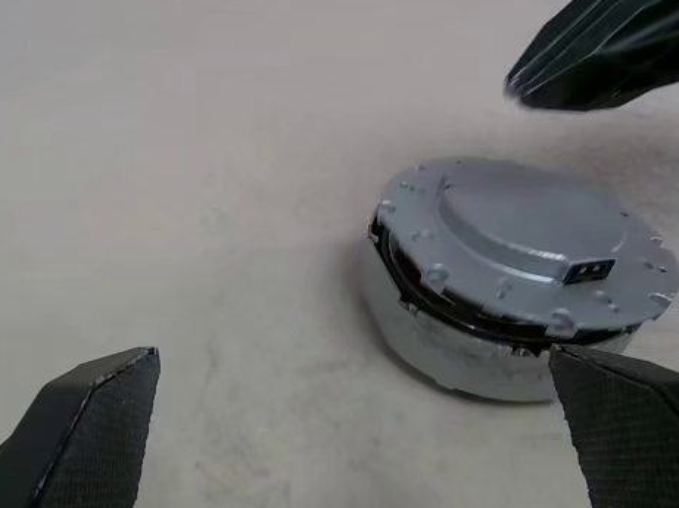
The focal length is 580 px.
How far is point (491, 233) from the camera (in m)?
0.151
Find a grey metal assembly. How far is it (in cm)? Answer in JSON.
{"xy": [494, 259], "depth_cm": 15.1}
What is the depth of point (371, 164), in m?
0.254
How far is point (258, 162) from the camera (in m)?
0.254
